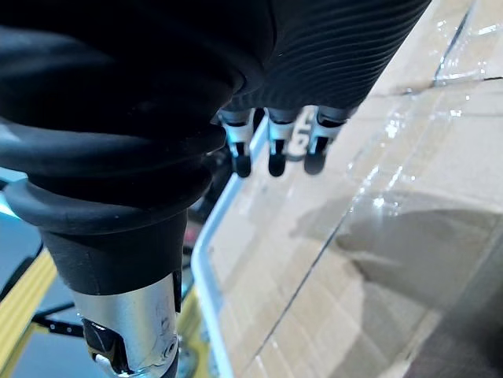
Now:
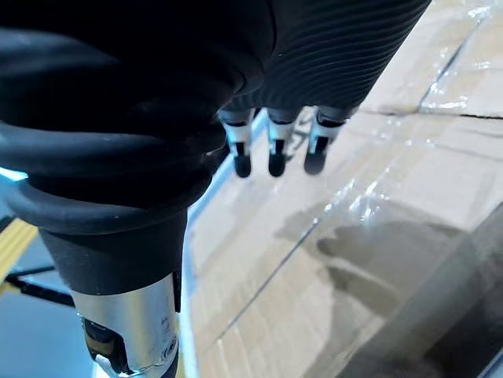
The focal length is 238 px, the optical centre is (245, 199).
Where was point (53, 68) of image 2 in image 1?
on the gripper
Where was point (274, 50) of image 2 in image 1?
on the gripper
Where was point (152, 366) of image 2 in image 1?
on the gripper
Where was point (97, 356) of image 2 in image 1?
on the gripper
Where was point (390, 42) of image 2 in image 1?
on the gripper
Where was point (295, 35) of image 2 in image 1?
on the gripper
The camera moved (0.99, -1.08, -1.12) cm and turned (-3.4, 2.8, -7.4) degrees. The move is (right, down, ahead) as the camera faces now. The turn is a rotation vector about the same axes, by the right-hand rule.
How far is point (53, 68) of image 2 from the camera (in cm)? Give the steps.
Same point in image 1: it moves with the camera, so can't triangulate
Depth by eye ≈ 3.7 cm
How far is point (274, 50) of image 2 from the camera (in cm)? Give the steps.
Same point in image 1: it moves with the camera, so can't triangulate
Depth by eye ≈ 6.4 cm
